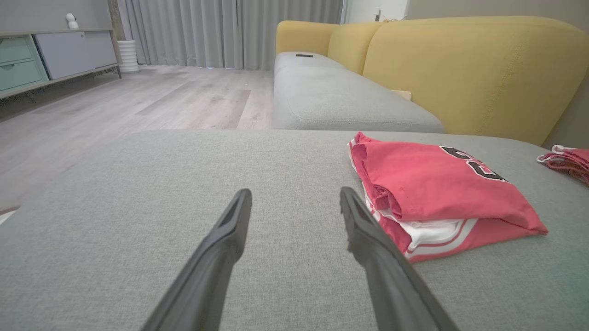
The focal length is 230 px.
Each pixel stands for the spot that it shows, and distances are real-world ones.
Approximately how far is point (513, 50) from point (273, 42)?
341.4cm

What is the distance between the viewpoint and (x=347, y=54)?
76.75 inches

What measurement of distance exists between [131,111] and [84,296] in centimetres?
182.5

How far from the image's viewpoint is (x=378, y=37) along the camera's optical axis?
54.97 inches

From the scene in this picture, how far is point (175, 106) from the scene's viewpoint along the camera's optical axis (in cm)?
175.1

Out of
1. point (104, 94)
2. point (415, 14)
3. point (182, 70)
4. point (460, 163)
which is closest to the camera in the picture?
point (460, 163)

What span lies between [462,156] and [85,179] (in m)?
0.541

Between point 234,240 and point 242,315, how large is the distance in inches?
5.19

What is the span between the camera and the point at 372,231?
3.01 inches

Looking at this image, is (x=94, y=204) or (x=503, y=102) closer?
(x=94, y=204)

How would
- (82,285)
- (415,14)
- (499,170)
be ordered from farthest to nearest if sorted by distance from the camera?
1. (415,14)
2. (499,170)
3. (82,285)

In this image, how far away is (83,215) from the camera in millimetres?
245

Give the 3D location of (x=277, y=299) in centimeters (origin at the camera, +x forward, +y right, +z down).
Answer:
(18.6, -1.4, 10.4)

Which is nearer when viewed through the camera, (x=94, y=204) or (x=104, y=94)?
(x=94, y=204)

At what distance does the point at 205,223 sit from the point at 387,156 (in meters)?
0.248

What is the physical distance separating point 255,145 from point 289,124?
346 mm

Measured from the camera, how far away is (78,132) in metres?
1.259

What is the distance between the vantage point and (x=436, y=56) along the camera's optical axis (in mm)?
868

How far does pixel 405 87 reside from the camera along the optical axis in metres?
1.080

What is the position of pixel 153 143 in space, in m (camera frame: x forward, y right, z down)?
(0.405, -0.257, -0.057)

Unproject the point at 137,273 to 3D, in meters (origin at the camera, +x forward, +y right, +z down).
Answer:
(0.193, -0.138, 0.088)

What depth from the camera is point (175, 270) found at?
0.198 meters

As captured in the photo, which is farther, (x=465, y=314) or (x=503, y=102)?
(x=503, y=102)
